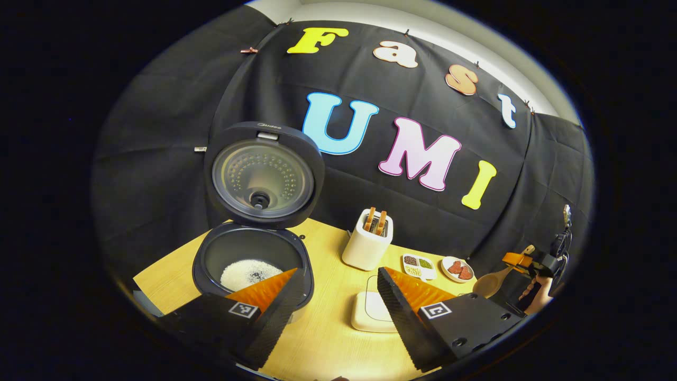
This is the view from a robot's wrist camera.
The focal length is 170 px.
The surface at (479, 235) and the surface at (207, 165): which is further from the camera? -> surface at (479, 235)
In this photo, does the surface at (227, 291) lie less than 400 mm from the point the shot was taken from? -> Yep.
i need the depth for the surface at (309, 205)
Report lengths in mm. Just the number. -> 348
